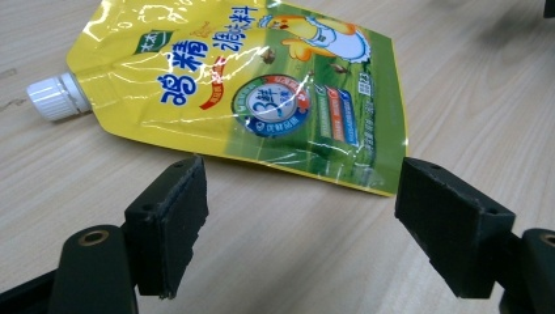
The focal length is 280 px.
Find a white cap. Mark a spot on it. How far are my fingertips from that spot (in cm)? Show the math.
Where the fingertips would meet: at (303, 173), depth: about 11.2 cm
White cap: at (58, 100), depth: about 14.0 cm
Forward = object depth - fingertip depth = 14.0 - 11.2 = 2.8 cm
Right of the fingertips: about -12.0 cm
Down from the fingertips: about -3.5 cm
Straight-line distance = sqrt(forward^2 + right^2 + down^2) = sqrt(2.8^2 + (-12.0)^2 + (-3.5)^2) = 12.8 cm
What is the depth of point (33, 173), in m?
0.136
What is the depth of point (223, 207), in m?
0.138
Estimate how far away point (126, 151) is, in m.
0.149
